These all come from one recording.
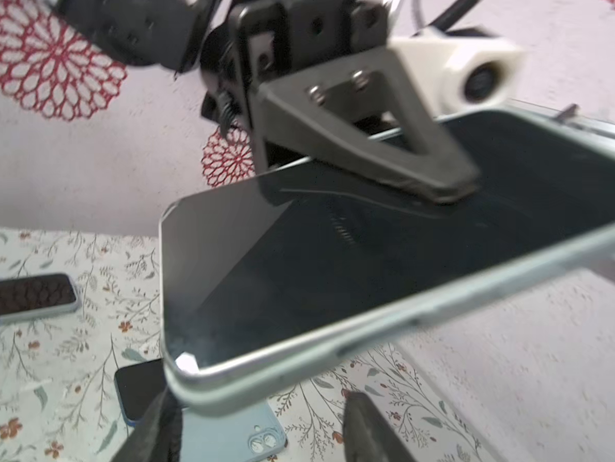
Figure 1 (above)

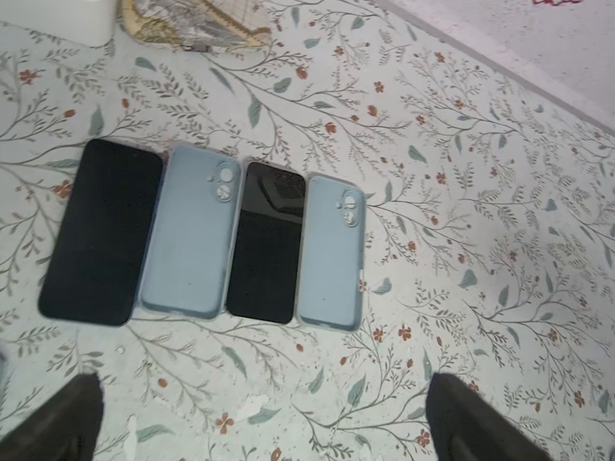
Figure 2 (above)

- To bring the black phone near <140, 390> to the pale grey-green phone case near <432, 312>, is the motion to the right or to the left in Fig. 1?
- right
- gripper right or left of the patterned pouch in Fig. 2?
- right
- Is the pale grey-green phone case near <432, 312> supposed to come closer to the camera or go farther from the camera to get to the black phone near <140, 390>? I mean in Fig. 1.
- farther
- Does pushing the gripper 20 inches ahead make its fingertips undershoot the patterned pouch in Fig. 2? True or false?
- false
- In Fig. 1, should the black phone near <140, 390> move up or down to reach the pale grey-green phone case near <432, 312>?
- up
